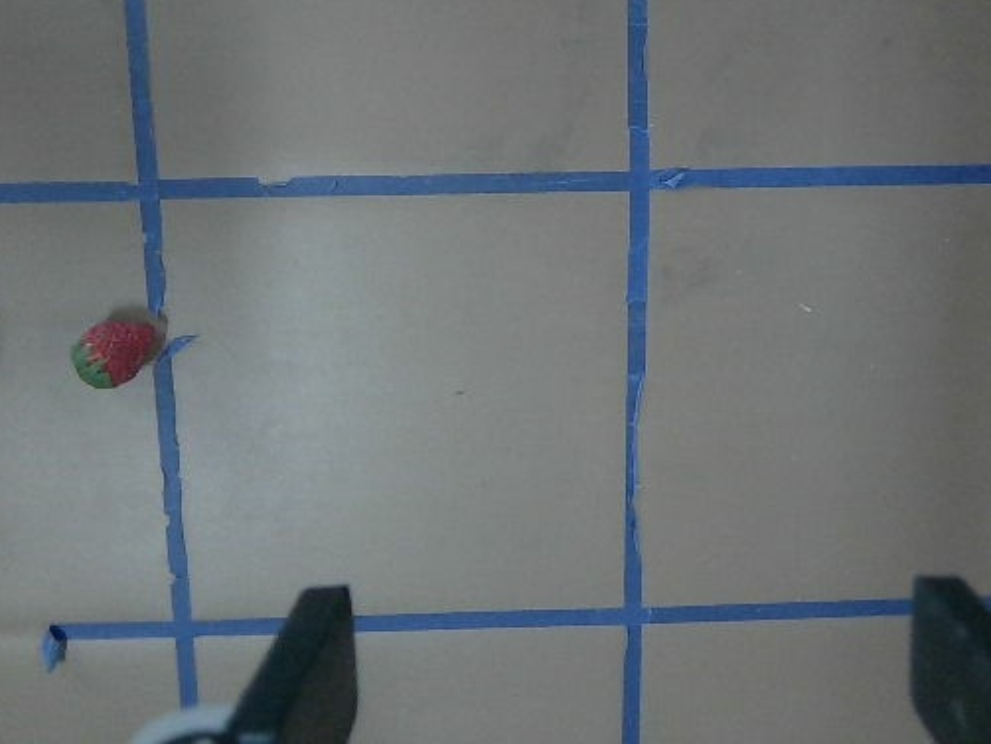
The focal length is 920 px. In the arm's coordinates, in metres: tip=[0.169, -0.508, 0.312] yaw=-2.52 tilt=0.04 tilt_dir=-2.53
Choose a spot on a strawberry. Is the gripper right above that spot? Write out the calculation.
Strawberry: pixel (113, 348)
Spot straight below the gripper: (563, 322)
Offset right in the picture ~ -0.218 m
Offset up in the picture ~ -0.002 m
Picture right, in the arm's axes = (cos(yaw), sin(yaw)) = (cos(-2.52), sin(-2.52)) = (-0.813, -0.582)
Picture up, in the arm's axes = (-sin(yaw), cos(yaw)) = (0.582, -0.813)
Move = offset right * picture right + offset up * picture up = -0.218 * (-0.813, -0.582) + (-0.002) * (0.582, -0.813) = (0.176, 0.129) m
Target = tip + move = (0.169, -0.508) + (0.176, 0.129) = (0.345, -0.379) m
Length of the move = sqrt(0.176**2 + 0.129**2) = 0.218 m
Lined up (within 0.02 m)? 0.218 >= 0.02, so no
